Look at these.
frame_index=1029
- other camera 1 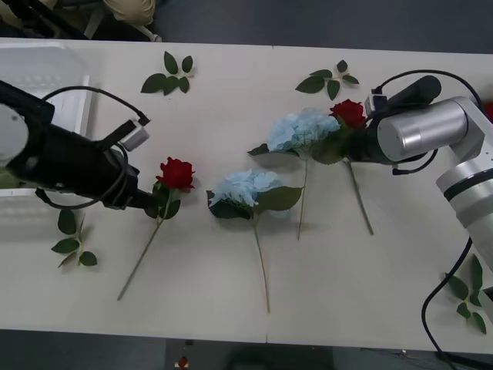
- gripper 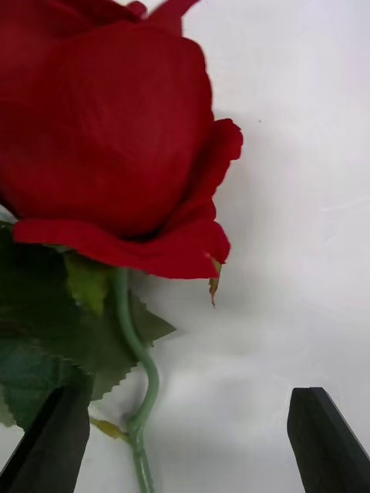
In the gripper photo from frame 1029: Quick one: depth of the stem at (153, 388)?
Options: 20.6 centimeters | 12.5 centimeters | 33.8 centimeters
12.5 centimeters
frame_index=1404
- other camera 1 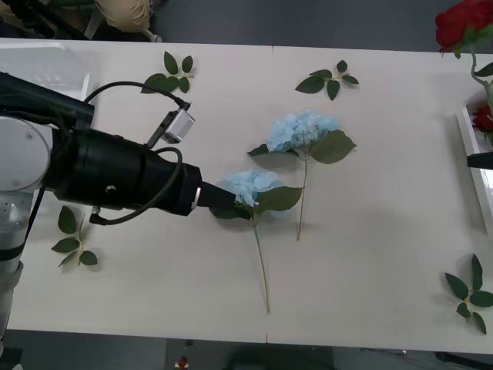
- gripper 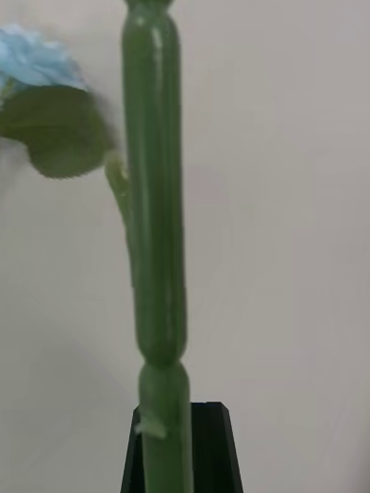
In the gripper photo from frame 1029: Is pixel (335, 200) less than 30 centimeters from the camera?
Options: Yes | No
Yes
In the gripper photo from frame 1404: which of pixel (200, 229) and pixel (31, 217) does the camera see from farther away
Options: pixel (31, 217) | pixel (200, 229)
pixel (31, 217)
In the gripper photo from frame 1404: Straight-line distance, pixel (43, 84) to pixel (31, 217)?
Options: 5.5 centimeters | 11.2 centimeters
11.2 centimeters
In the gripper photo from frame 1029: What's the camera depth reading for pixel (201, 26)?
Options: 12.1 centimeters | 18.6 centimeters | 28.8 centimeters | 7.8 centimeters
12.1 centimeters
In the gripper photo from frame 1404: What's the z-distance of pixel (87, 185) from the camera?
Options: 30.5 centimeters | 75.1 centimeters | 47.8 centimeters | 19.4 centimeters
30.5 centimeters
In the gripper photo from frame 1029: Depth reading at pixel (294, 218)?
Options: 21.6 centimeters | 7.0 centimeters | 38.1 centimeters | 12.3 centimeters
12.3 centimeters
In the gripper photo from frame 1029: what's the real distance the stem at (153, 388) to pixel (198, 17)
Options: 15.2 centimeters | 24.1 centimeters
15.2 centimeters
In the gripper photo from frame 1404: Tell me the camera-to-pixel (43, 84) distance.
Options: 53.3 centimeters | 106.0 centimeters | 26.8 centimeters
26.8 centimeters
